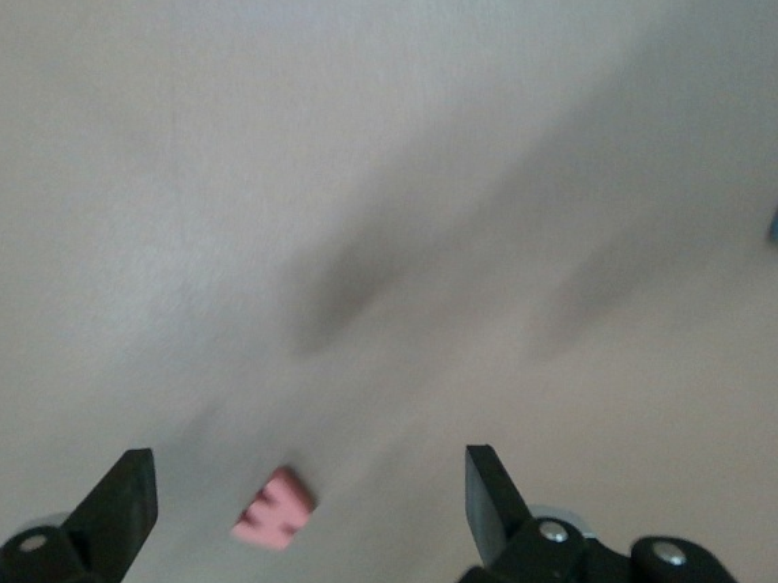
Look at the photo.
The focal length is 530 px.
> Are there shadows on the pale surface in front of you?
Yes, soft dark ones.
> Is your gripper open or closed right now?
Your gripper is open, with a wide gap between its two fingers.
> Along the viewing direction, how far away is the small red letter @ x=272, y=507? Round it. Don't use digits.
Nine inches.
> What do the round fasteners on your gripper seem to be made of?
They look like shiny metal.
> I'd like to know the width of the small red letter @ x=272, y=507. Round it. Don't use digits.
One inch.
